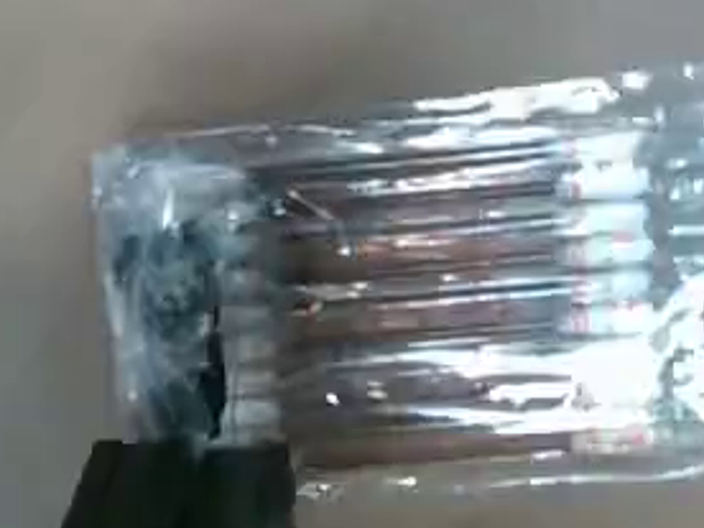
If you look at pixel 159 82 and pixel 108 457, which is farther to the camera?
pixel 159 82

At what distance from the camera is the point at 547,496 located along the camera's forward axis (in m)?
0.187

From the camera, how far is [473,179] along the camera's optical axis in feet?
0.544

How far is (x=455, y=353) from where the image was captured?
0.175m

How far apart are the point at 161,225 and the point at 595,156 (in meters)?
0.073

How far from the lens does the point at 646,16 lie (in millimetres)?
162

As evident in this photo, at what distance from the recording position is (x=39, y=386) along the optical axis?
171mm

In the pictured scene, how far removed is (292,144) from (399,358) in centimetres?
4.2

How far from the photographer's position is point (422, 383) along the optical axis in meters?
0.175

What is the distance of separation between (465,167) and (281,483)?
2.42 inches

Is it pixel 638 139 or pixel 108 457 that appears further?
pixel 638 139

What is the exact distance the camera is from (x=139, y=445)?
0.140 m

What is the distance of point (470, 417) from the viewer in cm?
17.8

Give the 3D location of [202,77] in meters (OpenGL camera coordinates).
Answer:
(-0.024, 0.030, -0.158)

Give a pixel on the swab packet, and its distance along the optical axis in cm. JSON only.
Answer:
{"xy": [450, 294], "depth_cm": 17.1}

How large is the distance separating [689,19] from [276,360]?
0.089 metres

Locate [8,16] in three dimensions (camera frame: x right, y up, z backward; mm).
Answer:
(-55, 40, -152)
